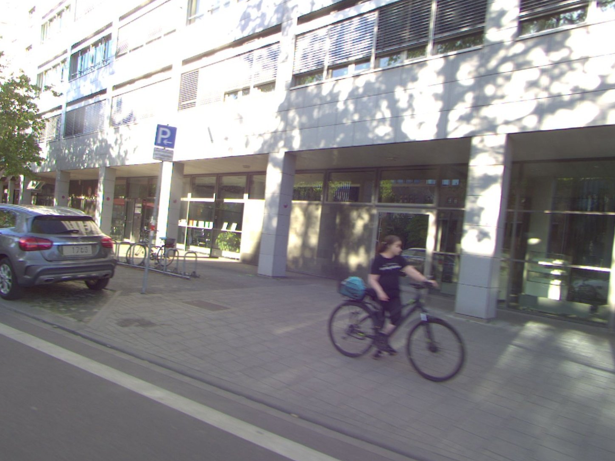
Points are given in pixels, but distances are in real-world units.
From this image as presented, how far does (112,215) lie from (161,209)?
5566 mm

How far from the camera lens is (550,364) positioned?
6.33 metres

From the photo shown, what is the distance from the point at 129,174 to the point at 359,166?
13.6m

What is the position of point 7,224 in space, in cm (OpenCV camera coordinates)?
(-497, -10, 656)

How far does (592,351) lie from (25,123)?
2287 cm

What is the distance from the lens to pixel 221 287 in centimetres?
993

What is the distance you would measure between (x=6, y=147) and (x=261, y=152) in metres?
13.2

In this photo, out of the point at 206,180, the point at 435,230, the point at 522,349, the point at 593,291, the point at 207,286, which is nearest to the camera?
the point at 522,349

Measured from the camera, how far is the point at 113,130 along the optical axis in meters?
19.6

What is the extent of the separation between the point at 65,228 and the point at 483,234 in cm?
792

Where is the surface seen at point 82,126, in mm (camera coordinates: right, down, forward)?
(-12570, -5613, 22608)

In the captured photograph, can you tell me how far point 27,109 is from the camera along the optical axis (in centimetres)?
2046

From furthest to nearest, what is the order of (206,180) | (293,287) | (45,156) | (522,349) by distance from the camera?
(45,156)
(206,180)
(293,287)
(522,349)

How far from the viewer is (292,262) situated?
15.3 meters

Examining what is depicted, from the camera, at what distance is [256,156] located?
13.3 m

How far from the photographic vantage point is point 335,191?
2285 cm

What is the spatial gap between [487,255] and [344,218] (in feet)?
19.2

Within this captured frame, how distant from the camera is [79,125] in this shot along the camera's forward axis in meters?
22.7

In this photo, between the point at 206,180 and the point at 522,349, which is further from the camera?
the point at 206,180

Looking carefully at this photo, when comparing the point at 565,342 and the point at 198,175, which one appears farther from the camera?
the point at 198,175

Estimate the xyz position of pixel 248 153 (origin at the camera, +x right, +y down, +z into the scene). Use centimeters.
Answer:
(-193, -239, 1347)

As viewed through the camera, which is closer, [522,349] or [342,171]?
[522,349]

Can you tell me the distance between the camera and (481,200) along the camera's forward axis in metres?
8.91
